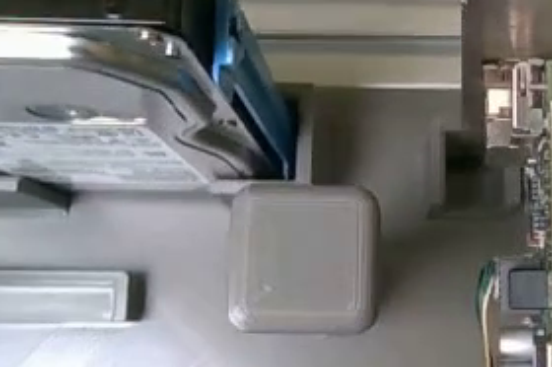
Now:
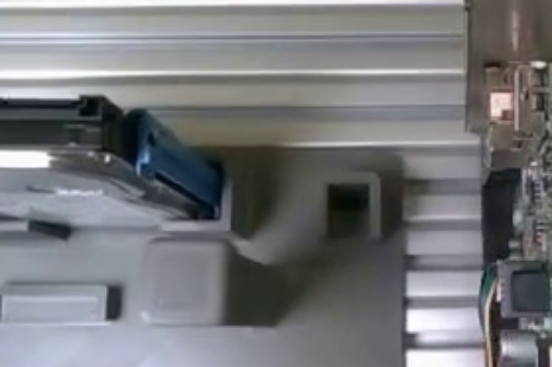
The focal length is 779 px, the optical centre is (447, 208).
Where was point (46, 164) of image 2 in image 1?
[65, 54]
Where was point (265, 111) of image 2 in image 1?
[340, 41]
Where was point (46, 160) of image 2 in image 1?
[65, 47]
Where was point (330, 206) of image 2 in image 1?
[446, 162]
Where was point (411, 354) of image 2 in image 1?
out of view
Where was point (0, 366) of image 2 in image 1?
out of view
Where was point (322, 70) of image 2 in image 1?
out of view
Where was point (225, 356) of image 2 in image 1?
out of view
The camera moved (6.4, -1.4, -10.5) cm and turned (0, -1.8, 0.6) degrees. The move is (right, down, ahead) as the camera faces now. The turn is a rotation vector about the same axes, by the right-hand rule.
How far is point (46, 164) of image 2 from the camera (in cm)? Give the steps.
In image 1: (65, 54)
Lens distortion: small
Corrected for the turn = (65, 54) rotated by (0, 1.8, -0.6) degrees = (93, 60)
Parallax in y = 60 - 164 = -104 px
Pixels from centre = 60 - 208 = -148 px
Depth = (focal length * move down - pixels from centre * move ahead) / parallax = (779 * (-1.4) - (-148) * (-10.5)) / (-104) = (-1090.6 - 1554) / (-104) = -2644.6 / (-104) = 25.4 cm
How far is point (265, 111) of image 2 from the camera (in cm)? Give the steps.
In image 1: (340, 41)
Lens distortion: small
Corrected for the turn = (340, 41) rotated by (0, 1.8, -0.6) degrees = (363, 43)
Parallax in x = 363 - 265 = 98 px
Pixels from centre = 363 - 447 = -84 px
Depth = (focal length * move right - pixels from centre * move ahead) / parallax = (779 * 6.4 - (-84) * (-10.5)) / 98 = (4985.6 - 882) / 98 = 4103.6 / 98 = 41.9 cm
